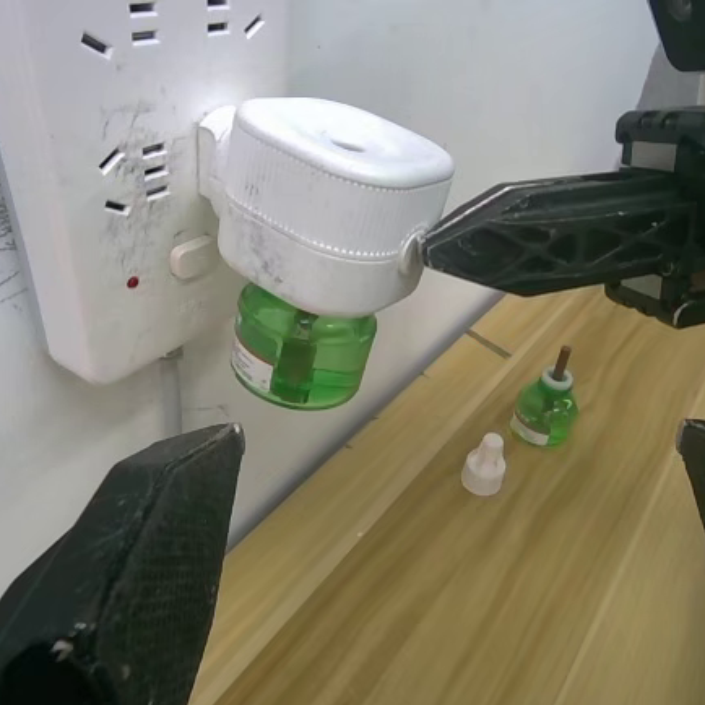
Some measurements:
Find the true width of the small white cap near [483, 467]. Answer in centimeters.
I'd estimate 2.6 centimeters.

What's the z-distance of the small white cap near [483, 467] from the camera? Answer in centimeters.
Close to 40.8 centimeters.

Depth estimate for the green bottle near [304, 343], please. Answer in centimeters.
Close to 18.0 centimeters.

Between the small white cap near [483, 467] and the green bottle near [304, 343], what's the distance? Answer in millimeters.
248 millimeters

